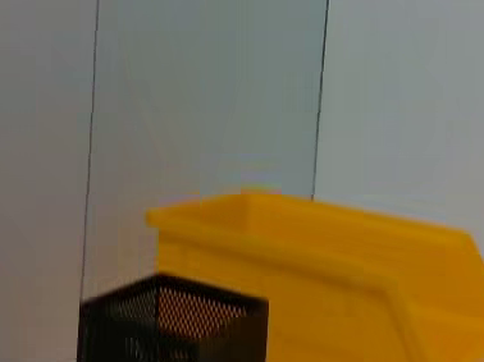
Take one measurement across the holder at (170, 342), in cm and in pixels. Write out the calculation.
Real span ≈ 9.5 cm
Edge pixels: (78, 337), (266, 337)
Span in the image = 266 − 78 = 188 px
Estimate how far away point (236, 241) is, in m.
0.500
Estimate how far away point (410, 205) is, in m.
0.855
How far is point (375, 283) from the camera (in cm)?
44.2
